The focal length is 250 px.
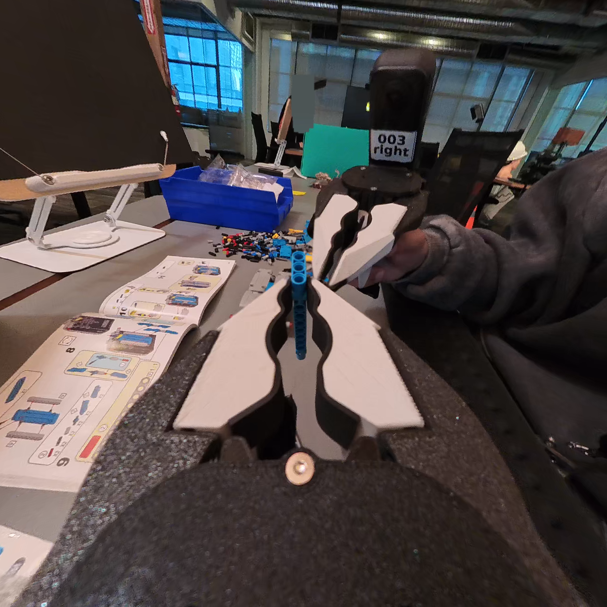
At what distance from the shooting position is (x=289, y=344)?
0.318 m

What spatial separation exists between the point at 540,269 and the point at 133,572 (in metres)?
0.422

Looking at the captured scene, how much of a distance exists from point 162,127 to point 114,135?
0.125m

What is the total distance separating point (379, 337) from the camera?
0.299 ft

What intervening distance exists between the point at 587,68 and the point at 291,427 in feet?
26.034

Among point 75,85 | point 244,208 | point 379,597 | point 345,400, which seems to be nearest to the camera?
point 379,597

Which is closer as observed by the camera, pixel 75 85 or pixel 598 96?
pixel 75 85

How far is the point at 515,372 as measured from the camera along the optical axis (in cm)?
30.5

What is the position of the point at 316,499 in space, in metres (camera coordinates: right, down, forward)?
(0.002, 0.036, 0.047)

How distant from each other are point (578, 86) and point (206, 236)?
776.7 centimetres

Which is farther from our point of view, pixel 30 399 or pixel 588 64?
pixel 588 64

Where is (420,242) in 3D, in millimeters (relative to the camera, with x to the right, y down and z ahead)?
(126, -66, 275)

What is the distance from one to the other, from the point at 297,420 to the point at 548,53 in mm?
8227

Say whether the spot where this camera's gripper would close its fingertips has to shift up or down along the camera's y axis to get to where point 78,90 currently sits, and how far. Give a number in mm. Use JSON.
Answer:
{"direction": "up", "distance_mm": 299}

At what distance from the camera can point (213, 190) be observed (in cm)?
58.5

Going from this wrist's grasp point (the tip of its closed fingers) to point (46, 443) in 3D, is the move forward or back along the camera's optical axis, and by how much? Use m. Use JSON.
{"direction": "forward", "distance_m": 0.042}

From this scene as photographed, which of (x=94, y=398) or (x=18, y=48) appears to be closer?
(x=94, y=398)

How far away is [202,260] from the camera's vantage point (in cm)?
46.8

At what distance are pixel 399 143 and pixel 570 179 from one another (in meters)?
0.238

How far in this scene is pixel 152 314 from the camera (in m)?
0.326

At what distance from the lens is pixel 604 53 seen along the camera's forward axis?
13.927 feet

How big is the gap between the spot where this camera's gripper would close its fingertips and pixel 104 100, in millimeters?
513

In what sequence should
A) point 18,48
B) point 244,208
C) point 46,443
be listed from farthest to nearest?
point 244,208 → point 18,48 → point 46,443

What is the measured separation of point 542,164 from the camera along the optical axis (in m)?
3.070

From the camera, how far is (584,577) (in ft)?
0.490

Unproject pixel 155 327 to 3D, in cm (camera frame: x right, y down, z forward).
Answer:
(-16.9, 2.7, 29.0)

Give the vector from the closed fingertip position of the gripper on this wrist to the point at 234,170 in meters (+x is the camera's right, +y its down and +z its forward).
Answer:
(-0.182, -0.338, 0.522)
